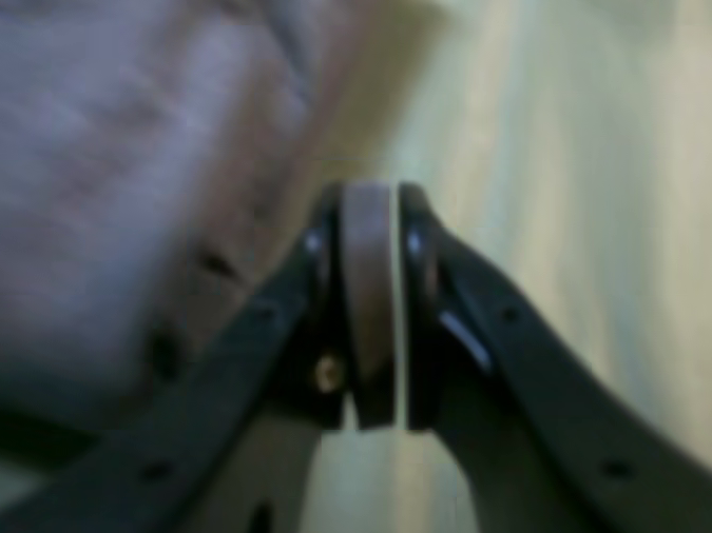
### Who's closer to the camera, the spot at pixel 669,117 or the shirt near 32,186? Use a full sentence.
Between the spot at pixel 669,117 and the shirt near 32,186, the one more in the foreground is the shirt near 32,186.

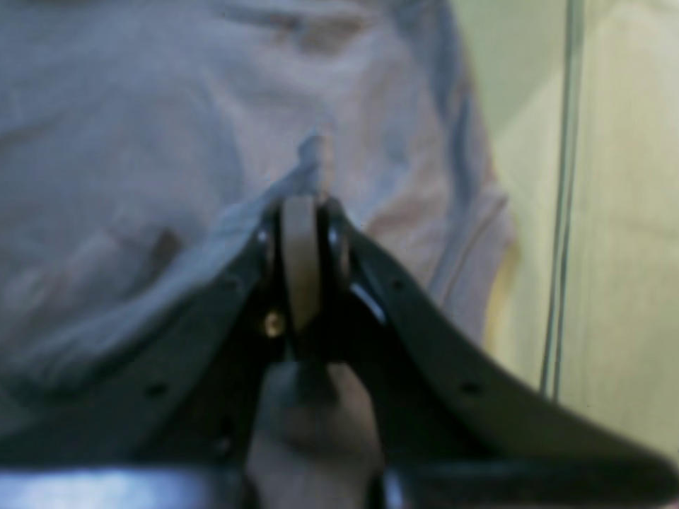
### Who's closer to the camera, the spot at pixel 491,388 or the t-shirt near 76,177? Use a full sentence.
Between the spot at pixel 491,388 and the t-shirt near 76,177, the one more in the foreground is the spot at pixel 491,388.

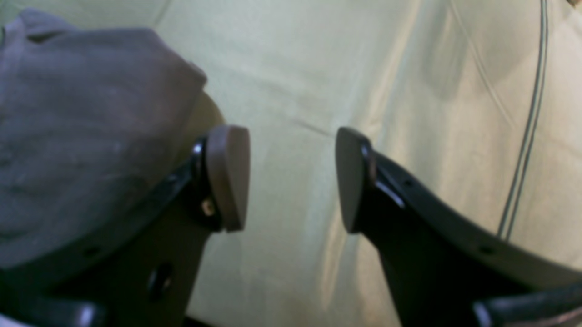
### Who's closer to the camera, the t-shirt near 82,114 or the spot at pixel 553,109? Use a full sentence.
Between the t-shirt near 82,114 and the spot at pixel 553,109, the one more in the foreground is the t-shirt near 82,114.

